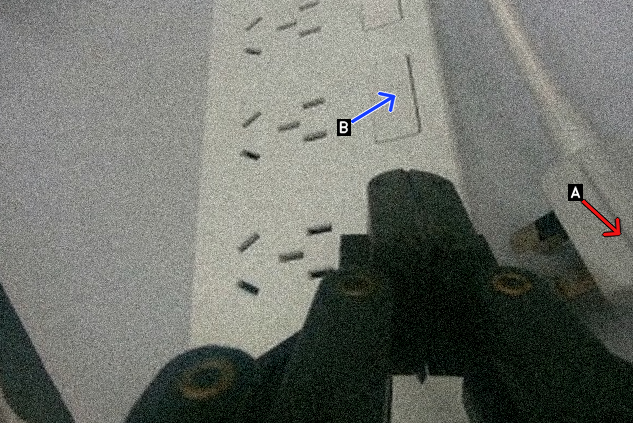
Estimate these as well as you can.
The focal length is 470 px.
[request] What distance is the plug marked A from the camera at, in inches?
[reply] ~3.9in
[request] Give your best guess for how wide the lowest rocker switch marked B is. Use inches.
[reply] ~0.6in
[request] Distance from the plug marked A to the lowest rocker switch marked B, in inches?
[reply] ~2.9in
